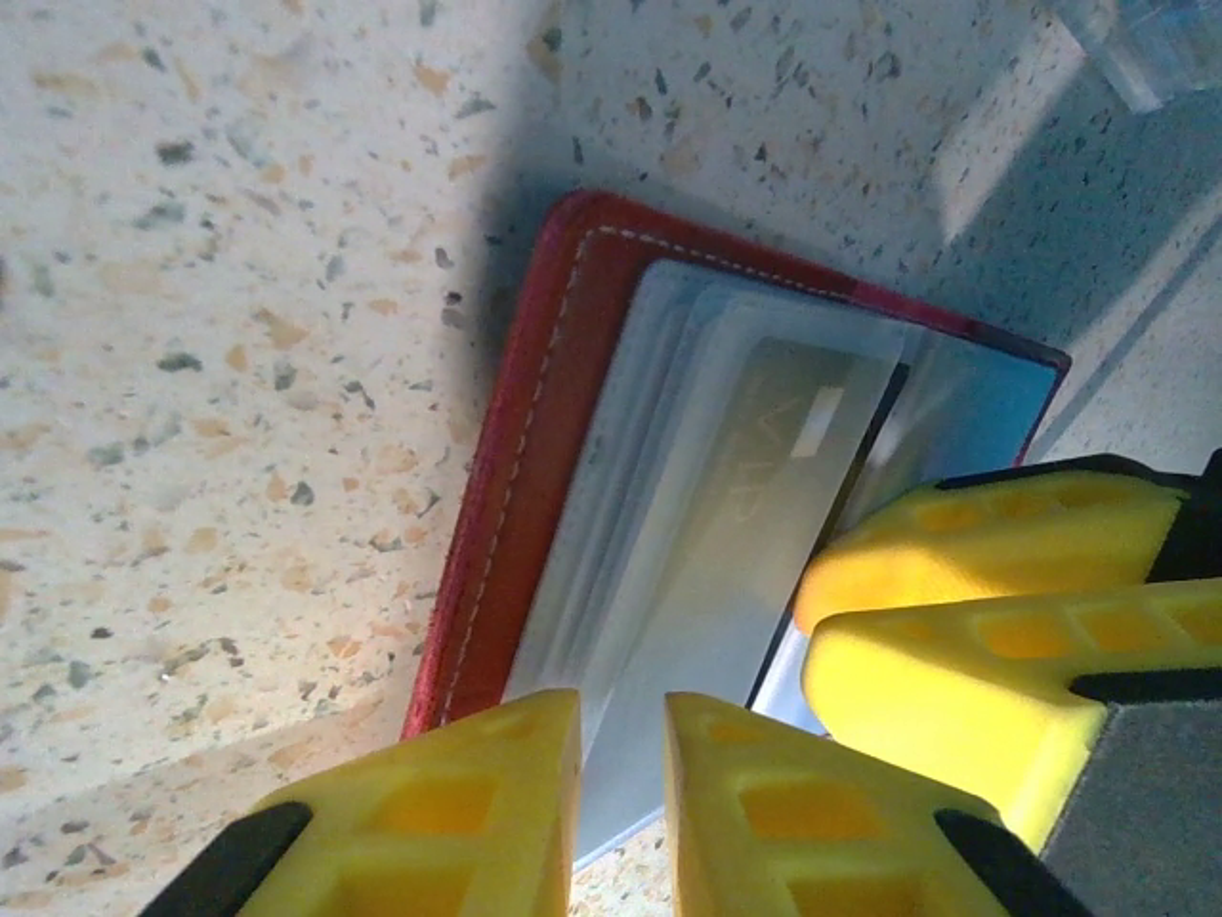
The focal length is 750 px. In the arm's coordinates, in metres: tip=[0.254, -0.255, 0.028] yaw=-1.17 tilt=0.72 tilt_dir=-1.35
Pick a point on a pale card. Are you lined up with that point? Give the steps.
Pale card: at (764, 497)
Spot straight below the gripper: (563, 673)
Offset right in the image: about 0.038 m
Offset up in the image: about 0.011 m
Image right, in the arm's axes = (cos(yaw), sin(yaw)) = (cos(-1.17), sin(-1.17)) = (0.390, -0.921)
Image up, in the arm's axes = (-sin(yaw), cos(yaw)) = (0.921, 0.390)
Move = offset right * image right + offset up * image up = 0.038 * (0.390, -0.921) + 0.011 * (0.921, 0.390) = (0.025, -0.031) m
New position = tip + move = (0.254, -0.255) + (0.025, -0.031) = (0.279, -0.286) m
Length of the move = sqrt(0.025^2 + (-0.031)^2) = 0.040 m
Lined up (within 0.02 m)? 0.040 >= 0.02, so no
